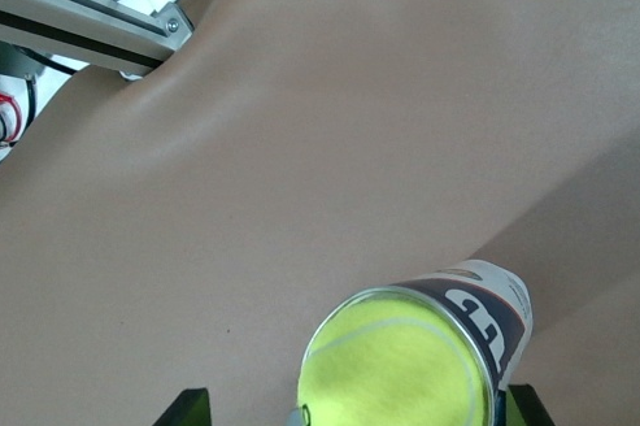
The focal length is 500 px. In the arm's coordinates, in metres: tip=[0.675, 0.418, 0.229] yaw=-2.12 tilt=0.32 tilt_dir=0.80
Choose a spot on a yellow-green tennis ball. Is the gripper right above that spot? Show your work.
Yellow-green tennis ball: pixel (391, 388)
Going straight down, the gripper lands at: (359, 395)
Offset right in the picture ≈ 0.017 m
Offset up in the picture ≈ 0.013 m
Picture right, in the arm's axes = (cos(yaw), sin(yaw)) = (cos(-2.12), sin(-2.12)) = (-0.522, -0.853)
Picture up, in the arm's axes = (-sin(yaw), cos(yaw)) = (0.853, -0.522)
Move = offset right × picture right + offset up × picture up = 0.017 × (-0.522, -0.853) + 0.013 × (0.853, -0.522) = (0.002, -0.021) m
Goal = tip + move = (0.675, 0.418) + (0.002, -0.021) = (0.677, 0.397) m
Distance to move = √(0.002² + (-0.021)²) = 0.021 m
Lined up (within 0.02 m)? 0.021 ≥ 0.02, so no
